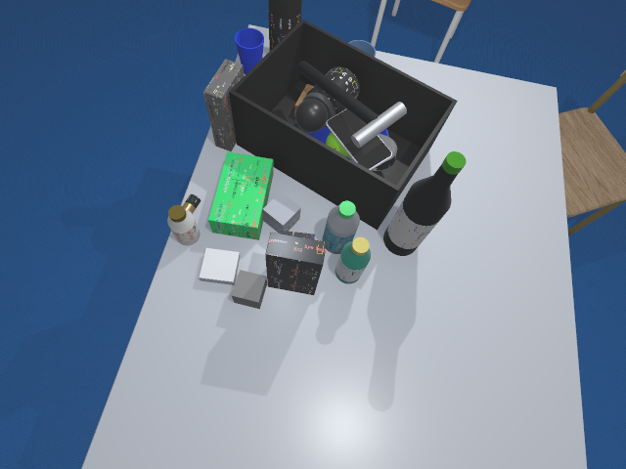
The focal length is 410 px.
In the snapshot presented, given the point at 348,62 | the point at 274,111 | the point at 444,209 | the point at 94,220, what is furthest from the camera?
the point at 94,220

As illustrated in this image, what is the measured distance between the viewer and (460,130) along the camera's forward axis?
3.329 feet

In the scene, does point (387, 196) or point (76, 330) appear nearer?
point (387, 196)

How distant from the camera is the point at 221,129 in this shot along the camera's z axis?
0.870m

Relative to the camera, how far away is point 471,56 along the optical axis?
247.7cm

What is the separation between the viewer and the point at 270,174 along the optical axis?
2.824 feet

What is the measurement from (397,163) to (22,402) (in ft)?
5.332

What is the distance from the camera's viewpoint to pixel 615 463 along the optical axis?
1.603 metres

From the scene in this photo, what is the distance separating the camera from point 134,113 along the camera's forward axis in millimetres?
2108

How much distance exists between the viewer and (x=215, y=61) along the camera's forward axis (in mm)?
2300

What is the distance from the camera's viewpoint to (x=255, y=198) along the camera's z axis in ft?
2.695

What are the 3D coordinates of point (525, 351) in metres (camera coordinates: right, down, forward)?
(0.419, 0.230, 0.800)

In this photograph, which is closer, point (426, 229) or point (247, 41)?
point (426, 229)

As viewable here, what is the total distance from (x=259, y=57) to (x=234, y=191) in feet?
1.245

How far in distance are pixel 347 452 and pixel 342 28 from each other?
2.427 meters

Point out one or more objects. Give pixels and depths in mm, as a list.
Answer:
- cup (249, 41): 997 mm
- cube (249, 289): 754 mm
- box (242, 195): 822 mm

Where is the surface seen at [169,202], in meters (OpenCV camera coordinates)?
(-0.677, -0.150, 1.916)

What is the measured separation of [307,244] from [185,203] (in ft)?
1.072
